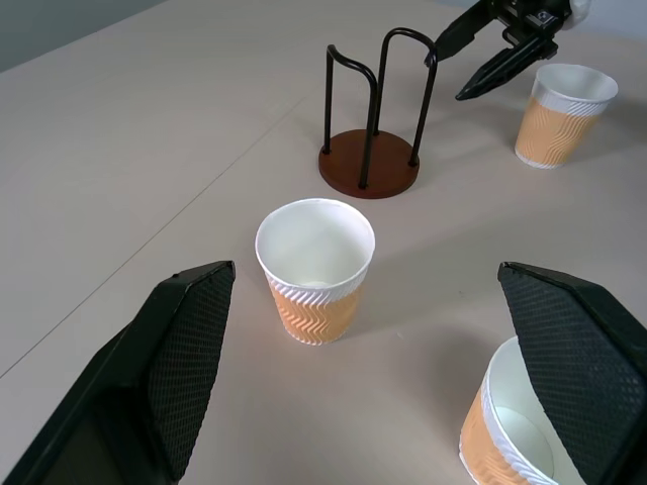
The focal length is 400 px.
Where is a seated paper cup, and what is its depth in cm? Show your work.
Position in the image: (315, 243)
Opposite edges: (298, 201), (347, 327)
Apparent size = sqrt((347 - 298)^2 + (327 - 201)^2) = 135 px
Real size: about 9.0 cm
Distance from the camera = focal length * real size / apparent size = 400 * 9.0 / 135 = 26.7 cm
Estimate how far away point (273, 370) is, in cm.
27.5
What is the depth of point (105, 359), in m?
0.062
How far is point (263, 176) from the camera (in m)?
0.406
